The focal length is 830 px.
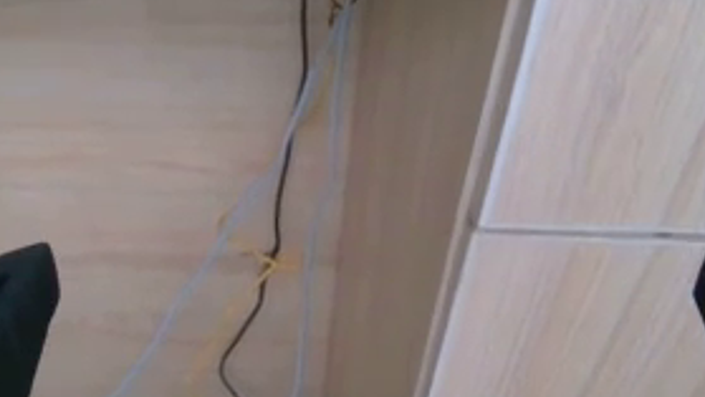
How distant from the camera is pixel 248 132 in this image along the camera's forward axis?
3.376 feet

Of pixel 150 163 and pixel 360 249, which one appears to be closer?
pixel 360 249

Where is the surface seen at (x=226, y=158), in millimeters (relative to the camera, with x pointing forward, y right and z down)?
(1049, -153, -47)

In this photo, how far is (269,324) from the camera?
4.054 ft

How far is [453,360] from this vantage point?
0.485 metres

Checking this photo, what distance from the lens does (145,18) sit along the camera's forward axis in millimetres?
937

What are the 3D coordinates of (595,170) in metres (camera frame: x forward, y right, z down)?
(0.399, 0.111, -0.011)

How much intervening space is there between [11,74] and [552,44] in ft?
2.533

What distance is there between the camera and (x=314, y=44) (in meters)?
0.942

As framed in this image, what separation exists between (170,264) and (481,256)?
79.4cm

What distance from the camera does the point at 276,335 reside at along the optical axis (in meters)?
1.248

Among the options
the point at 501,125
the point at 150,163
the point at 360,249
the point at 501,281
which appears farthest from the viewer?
the point at 150,163

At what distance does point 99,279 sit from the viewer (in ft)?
3.841

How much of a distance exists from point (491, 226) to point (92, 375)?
1.030m

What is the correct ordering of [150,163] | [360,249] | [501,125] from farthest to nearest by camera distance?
[150,163] > [360,249] > [501,125]

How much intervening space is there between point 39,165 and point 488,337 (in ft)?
2.446

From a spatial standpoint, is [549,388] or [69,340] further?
[69,340]

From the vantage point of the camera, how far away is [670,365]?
498mm

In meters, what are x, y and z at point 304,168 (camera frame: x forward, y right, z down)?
(1.056, -0.058, -0.034)

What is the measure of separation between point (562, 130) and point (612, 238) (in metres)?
0.077

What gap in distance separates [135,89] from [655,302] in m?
0.693

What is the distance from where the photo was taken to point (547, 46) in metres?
0.356

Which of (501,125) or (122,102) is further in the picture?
(122,102)
